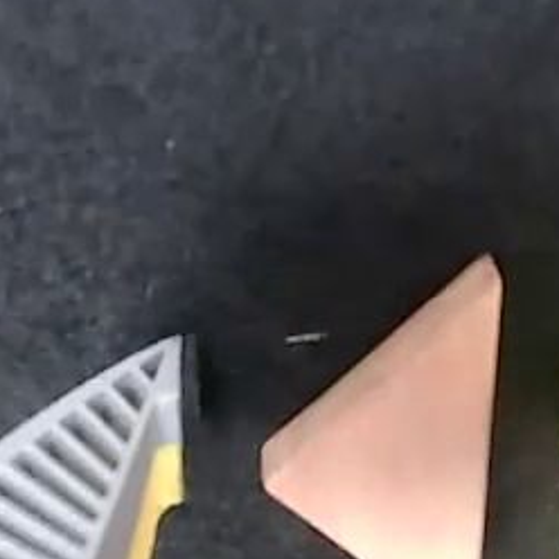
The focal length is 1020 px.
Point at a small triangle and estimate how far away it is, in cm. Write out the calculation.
Location: (400, 451)
Endpoints: (275, 433), (489, 449)
Apparent size = √((489 − 275)² + (449 − 433)²) = 215 px
Actual size ≈ 2.6 cm
Distance = focal length × actual size / apparent size = 1020 × 2.6 / 215 = 12.3 cm
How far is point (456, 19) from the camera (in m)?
0.104
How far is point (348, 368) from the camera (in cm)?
12.4
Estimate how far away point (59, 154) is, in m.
0.111
